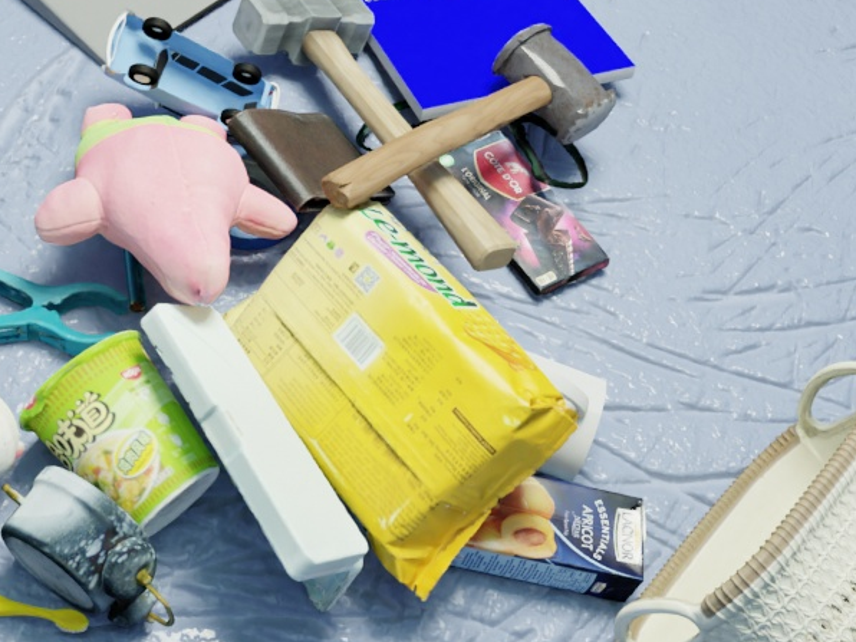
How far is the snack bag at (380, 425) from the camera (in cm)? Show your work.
Edges: (271, 271), (501, 498)
Real size: about 21.5 cm
Size in the image = sqrt((501 - 271)^2 + (498 - 271)^2) = 323 px
Focal length: about 1320 px
Depth = focal length * real size / size in the image = 1320 * 21.5 / 323 = 87.9 cm
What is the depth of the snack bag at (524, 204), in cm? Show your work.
Edges: (466, 144), (578, 280)
Real size: about 14.3 cm
Size in the image = sqrt((578 - 466)^2 + (280 - 144)^2) = 176 px
Depth = focal length * real size / size in the image = 1320 * 14.3 / 176 = 107.2 cm
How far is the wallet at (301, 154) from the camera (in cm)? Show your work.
Edges: (242, 109), (324, 206)
Real size: about 9.9 cm
Size in the image = sqrt((324 - 242)^2 + (206 - 109)^2) = 127 px
Depth = focal length * real size / size in the image = 1320 * 9.9 / 127 = 102.9 cm
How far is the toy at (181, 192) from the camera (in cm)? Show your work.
Edges: (80, 133), (295, 229)
Real size: about 16.7 cm
Size in the image = sqrt((295 - 80)^2 + (229 - 133)^2) = 235 px
Depth = focal length * real size / size in the image = 1320 * 16.7 / 235 = 93.8 cm
